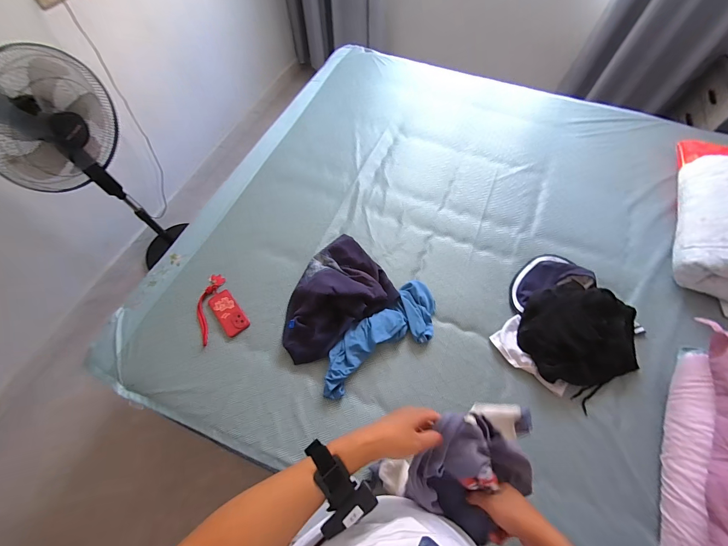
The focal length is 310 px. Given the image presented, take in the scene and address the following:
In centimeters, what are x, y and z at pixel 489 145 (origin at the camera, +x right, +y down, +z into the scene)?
(56.8, -57.8, 140.2)

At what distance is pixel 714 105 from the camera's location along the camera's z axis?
1539 mm

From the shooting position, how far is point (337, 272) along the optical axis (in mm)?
1017

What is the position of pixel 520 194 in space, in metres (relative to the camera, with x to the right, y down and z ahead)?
(0.648, -0.324, 1.281)

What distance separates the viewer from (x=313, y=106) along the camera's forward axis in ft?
4.97

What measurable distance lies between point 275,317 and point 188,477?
751mm

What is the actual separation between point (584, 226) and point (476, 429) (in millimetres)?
1058

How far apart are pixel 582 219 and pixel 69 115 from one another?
1771mm

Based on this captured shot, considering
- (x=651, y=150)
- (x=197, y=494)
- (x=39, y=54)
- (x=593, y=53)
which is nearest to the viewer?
(x=39, y=54)

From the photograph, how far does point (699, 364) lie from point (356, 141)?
138.0 cm

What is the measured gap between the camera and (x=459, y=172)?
1339 mm

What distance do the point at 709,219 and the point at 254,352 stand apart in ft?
5.07

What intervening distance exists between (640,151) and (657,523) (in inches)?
52.96

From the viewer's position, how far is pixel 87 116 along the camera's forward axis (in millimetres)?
978

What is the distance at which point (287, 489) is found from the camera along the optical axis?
35.2 centimetres

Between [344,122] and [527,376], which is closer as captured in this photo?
[527,376]

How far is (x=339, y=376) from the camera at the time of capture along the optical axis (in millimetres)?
915

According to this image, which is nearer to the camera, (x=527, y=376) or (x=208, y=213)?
(x=527, y=376)

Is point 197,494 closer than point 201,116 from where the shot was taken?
Yes

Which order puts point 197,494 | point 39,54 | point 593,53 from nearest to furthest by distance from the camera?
1. point 39,54
2. point 197,494
3. point 593,53

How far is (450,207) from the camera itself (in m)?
1.25

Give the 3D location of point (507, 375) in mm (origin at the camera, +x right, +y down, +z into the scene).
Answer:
(440, 314, 943)

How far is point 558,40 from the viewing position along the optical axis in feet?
6.21
